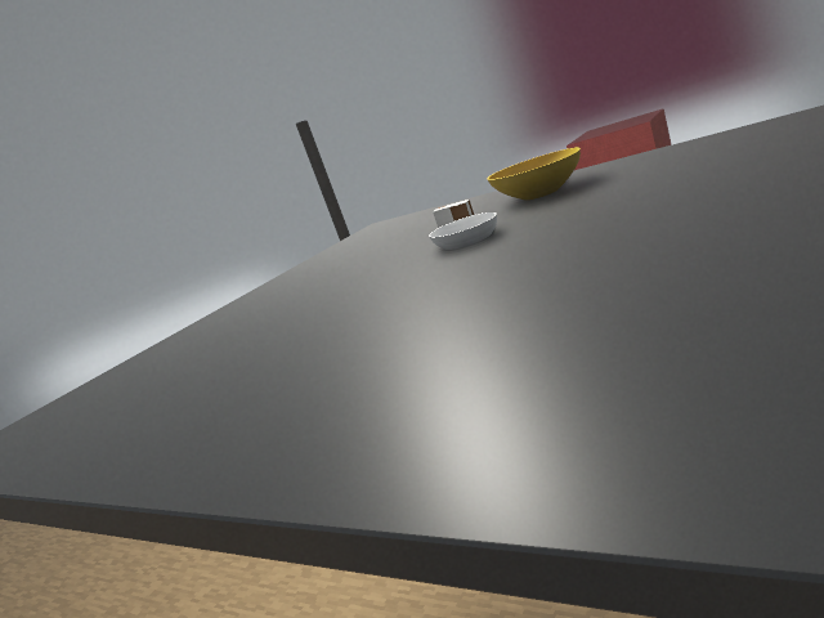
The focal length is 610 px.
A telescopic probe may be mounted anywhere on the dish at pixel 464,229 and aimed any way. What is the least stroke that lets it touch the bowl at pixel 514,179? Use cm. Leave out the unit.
10.6
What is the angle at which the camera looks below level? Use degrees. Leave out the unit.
16
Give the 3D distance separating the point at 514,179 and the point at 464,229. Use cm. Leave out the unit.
13.0
